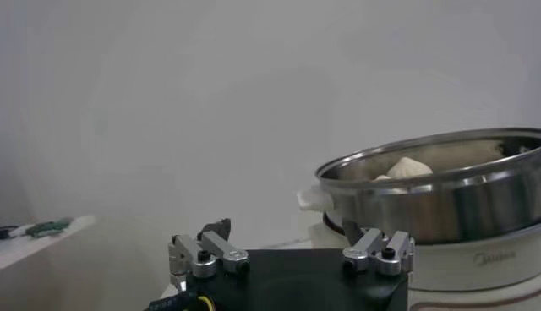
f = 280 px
Input: So how far away from us is the point at <319, 177> in this picture (centimetres)?
Output: roughly 39.2 centimetres
Input: When you look at this photo, can you tell me which of the two, the point at <371, 104> or the point at <398, 215>, is positioned farther away from the camera that took it?
Output: the point at <371, 104>
Input: Of the point at <88, 55> and the point at <388, 186>, which is a longer way from the camera?
Output: the point at <88, 55>
Input: Compute the depth of the point at <286, 270> in camera coordinates. Report lengths in centimetres.
Output: roughly 16.0 centimetres
Input: Give me the depth of the point at <224, 130>. Report lengths in centimetres.
Output: roughly 70.3 centimetres
Input: distance the point at <224, 130> and the point at <88, 55>
Report lengths in centimetres.
Output: roughly 38.5 centimetres
Input: how far is it the point at <398, 215> to the point at <371, 104>
Report lengths in centimetres.
Output: roughly 46.8 centimetres
Input: Between the point at <319, 177> and the point at <388, 186>, how far is it (centimetres)?
Output: roughly 11.5 centimetres
